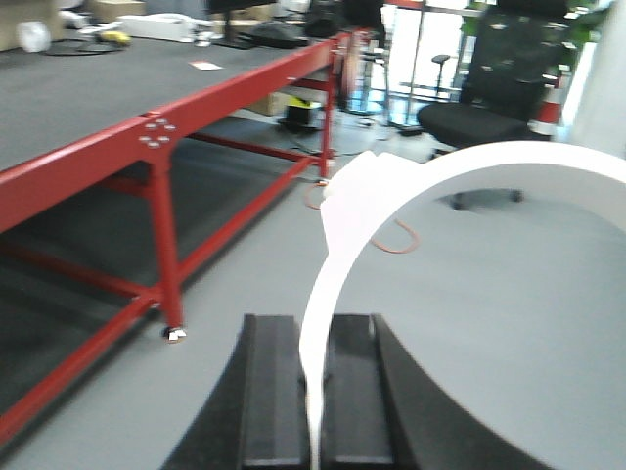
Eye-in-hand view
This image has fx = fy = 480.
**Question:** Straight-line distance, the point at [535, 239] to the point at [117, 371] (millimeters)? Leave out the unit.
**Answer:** 1859

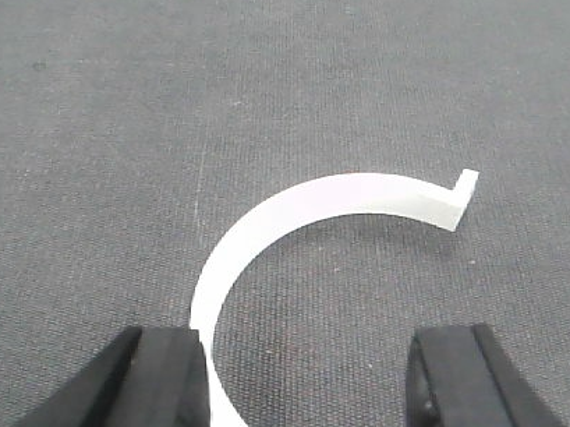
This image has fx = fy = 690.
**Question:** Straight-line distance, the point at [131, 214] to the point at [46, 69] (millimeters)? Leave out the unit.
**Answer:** 140

